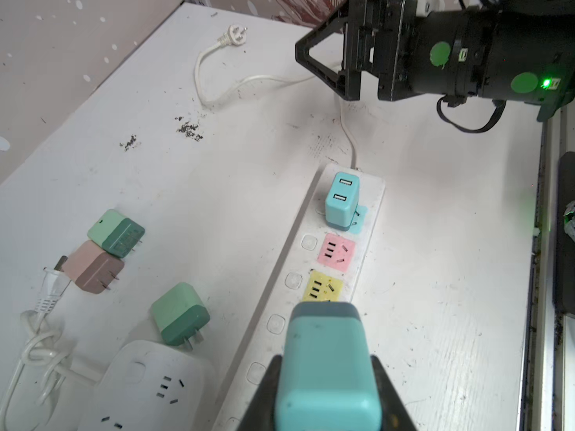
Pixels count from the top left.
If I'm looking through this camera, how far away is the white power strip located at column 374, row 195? 12.1 in
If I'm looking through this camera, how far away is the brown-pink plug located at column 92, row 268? 11.7 in
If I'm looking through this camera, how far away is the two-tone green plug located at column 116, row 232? 12.3 in
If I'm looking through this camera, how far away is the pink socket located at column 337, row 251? 11.1 in
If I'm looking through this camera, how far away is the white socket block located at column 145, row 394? 9.3 in
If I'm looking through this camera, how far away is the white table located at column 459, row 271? 11.6 in
